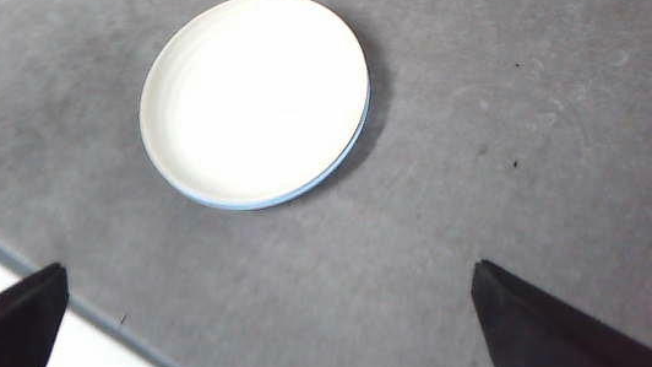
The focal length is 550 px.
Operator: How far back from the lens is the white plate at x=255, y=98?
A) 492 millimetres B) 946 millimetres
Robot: A
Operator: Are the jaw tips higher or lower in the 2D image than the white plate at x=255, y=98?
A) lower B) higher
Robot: A
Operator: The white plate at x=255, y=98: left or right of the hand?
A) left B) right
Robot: A
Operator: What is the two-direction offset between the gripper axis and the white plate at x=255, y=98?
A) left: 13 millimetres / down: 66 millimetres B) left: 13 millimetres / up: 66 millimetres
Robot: A
